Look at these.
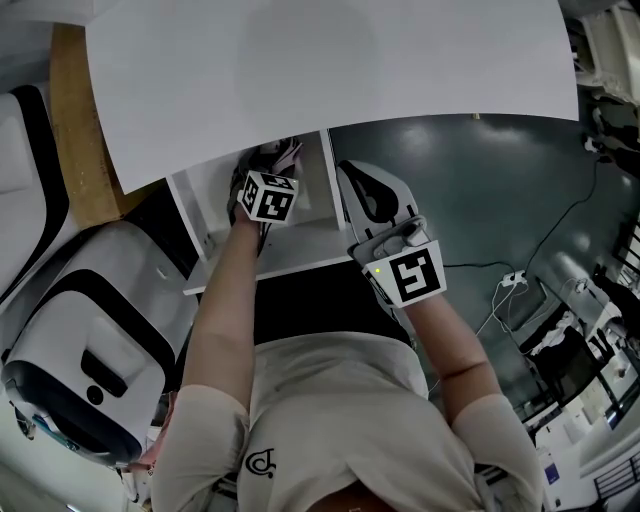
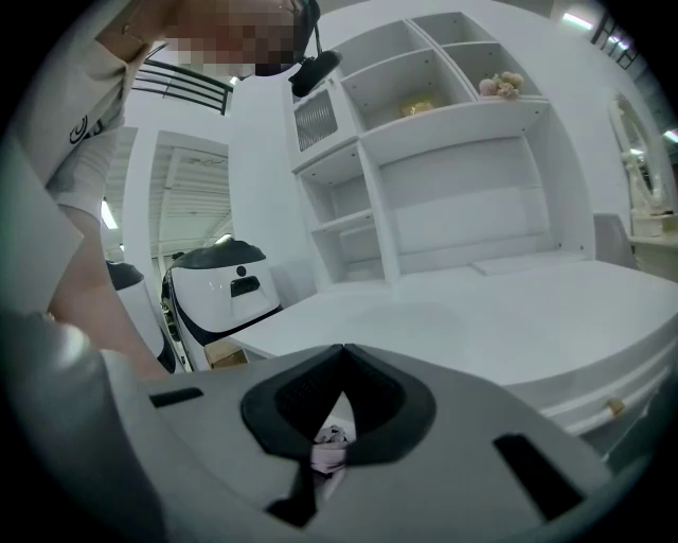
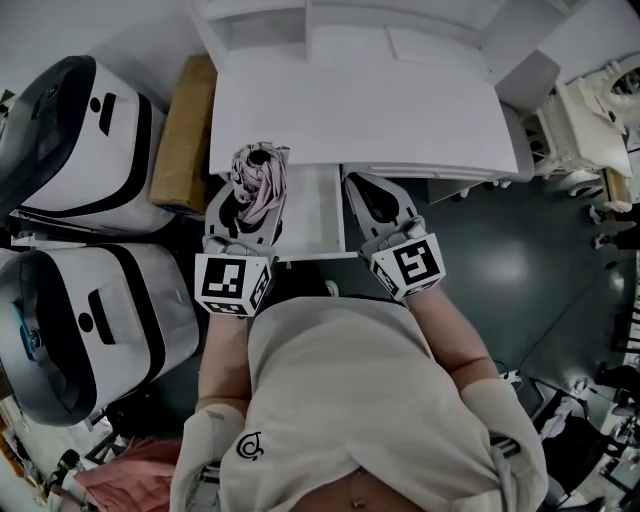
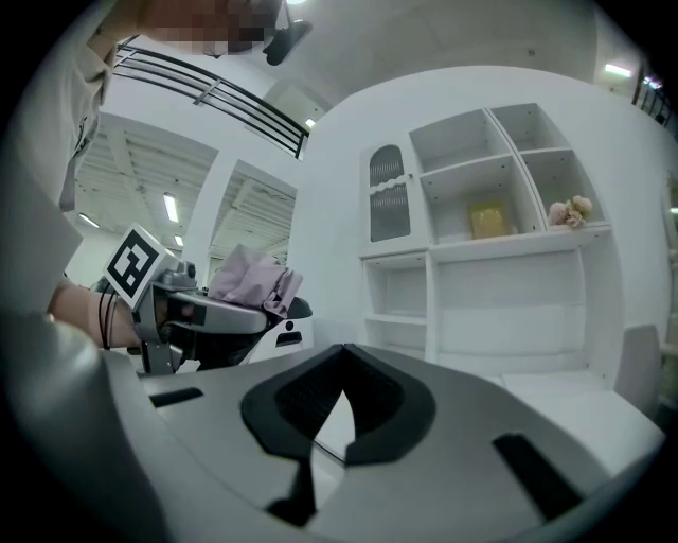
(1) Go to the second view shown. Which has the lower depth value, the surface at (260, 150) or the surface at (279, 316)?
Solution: The surface at (279, 316).
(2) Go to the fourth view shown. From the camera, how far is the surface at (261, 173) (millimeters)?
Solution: 1522 millimeters.
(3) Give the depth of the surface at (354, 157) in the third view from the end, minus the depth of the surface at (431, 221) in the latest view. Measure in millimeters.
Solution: -87 millimeters.
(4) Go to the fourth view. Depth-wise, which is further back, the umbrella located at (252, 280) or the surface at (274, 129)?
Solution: The surface at (274, 129).
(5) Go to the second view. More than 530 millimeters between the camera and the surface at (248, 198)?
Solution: Yes.
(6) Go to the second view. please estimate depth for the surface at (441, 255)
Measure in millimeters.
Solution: 598 millimeters.
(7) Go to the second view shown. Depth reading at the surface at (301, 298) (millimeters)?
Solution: 1017 millimeters.
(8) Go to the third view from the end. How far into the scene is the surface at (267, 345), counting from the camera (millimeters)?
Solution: 280 millimeters.
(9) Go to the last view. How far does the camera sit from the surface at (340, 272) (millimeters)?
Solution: 1084 millimeters.
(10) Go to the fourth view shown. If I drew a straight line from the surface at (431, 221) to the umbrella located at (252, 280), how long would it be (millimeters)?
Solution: 686 millimeters.
